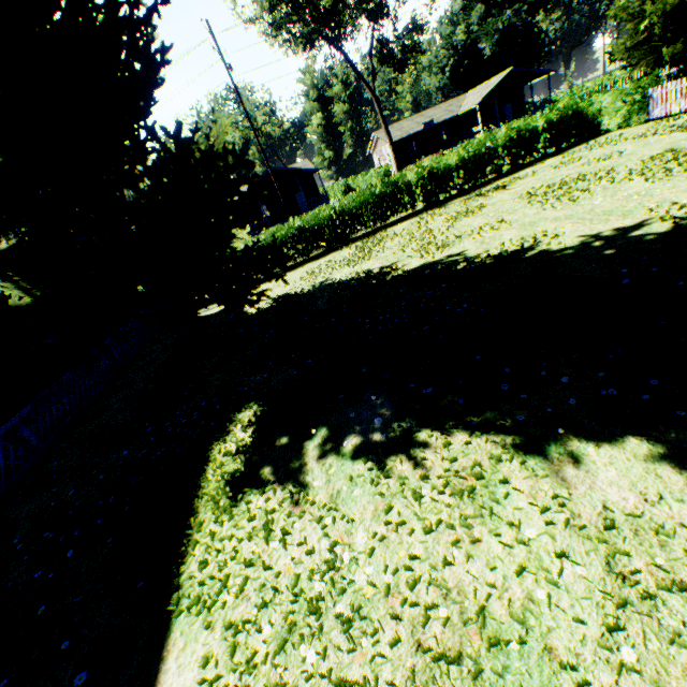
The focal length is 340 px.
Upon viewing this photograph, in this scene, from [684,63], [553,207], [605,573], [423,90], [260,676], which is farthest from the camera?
[423,90]

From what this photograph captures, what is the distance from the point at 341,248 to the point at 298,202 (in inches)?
1225

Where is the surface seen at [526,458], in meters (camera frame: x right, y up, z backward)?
(1.85, -1.17, -3.48)

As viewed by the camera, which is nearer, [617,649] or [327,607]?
[617,649]

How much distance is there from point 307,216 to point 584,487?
1677 cm

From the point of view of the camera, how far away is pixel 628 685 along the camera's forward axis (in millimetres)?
1990

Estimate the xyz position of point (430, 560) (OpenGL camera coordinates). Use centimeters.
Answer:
(76, -188, -297)

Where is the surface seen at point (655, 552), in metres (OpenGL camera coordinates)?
(2.24, -1.50, -2.46)

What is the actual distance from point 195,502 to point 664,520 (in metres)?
4.92

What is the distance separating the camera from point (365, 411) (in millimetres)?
5113

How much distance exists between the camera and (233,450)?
547 centimetres

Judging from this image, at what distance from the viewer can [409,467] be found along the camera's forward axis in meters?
3.92

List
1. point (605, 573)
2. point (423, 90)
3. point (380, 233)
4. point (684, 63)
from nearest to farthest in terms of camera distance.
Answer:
point (605, 573), point (380, 233), point (684, 63), point (423, 90)

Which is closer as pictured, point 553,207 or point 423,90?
point 553,207

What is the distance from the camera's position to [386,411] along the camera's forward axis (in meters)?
4.93

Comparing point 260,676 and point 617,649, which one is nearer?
point 617,649

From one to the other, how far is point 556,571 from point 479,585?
572mm

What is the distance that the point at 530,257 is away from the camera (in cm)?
777

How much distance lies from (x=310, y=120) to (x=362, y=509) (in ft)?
286

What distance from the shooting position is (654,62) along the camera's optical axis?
712 inches

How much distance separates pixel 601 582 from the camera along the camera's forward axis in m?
2.43

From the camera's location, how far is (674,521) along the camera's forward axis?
2580 millimetres

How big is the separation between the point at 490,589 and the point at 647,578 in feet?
3.42
